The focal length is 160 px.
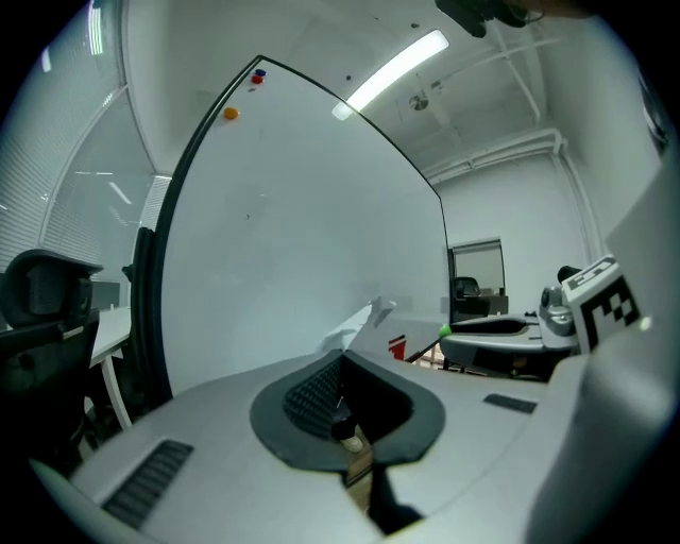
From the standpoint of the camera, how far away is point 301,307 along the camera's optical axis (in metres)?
0.265

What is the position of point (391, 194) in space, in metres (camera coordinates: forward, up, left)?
(0.495, 0.259, -0.173)

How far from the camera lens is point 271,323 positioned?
0.232 meters

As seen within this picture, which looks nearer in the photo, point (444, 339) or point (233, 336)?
point (444, 339)

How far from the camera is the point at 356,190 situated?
38.1cm

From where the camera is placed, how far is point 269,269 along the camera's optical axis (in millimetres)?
236

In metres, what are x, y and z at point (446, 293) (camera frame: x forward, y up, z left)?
(0.806, -0.123, -0.604)

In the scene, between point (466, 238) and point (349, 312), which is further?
point (466, 238)

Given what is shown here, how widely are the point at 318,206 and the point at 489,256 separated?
255.5cm

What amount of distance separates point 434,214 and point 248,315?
3.109ft

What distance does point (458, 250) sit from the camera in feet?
6.949

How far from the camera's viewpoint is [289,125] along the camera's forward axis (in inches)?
10.57

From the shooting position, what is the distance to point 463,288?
131.0cm

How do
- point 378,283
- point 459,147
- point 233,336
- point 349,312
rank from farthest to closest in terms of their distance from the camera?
point 459,147 → point 378,283 → point 349,312 → point 233,336

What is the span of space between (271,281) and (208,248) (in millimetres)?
103

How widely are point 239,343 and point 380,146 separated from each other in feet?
2.342

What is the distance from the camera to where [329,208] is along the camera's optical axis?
1.055 ft

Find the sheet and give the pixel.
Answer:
[367, 320]
